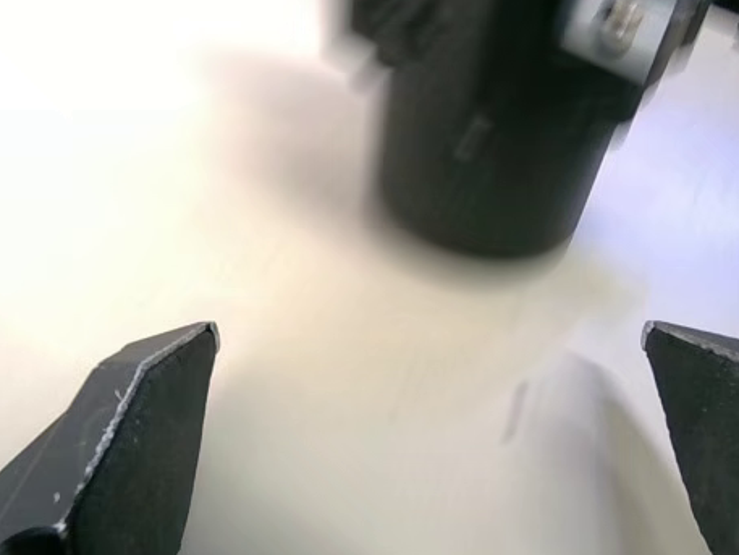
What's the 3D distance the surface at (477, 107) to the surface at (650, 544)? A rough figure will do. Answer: 3 in
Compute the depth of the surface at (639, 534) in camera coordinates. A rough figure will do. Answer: 4 in
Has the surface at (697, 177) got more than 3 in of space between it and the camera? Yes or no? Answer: Yes
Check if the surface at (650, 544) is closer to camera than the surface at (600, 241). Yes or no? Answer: Yes
